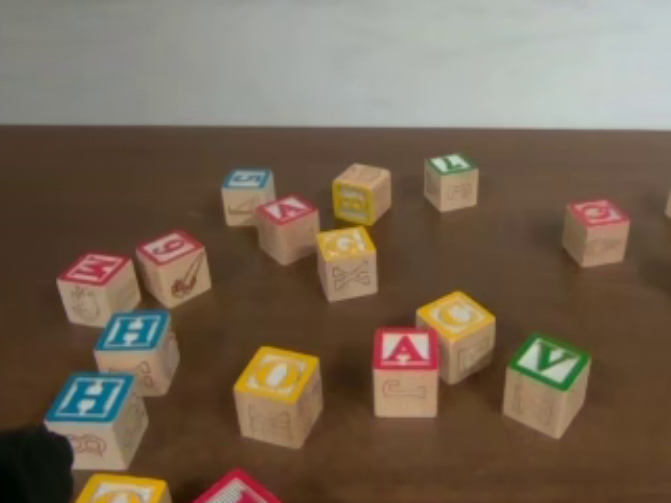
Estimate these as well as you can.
From the camera's view, is the claim 'the yellow-faced cube at (281, 395) is not left of the red-faced cube at (99, 282)' mistaken? no
Suppose the yellow-faced cube at (281, 395) gets towed away from the red-faced cube at (99, 282). Which side of the yellow-faced cube at (281, 395) is at the front, left or right? right
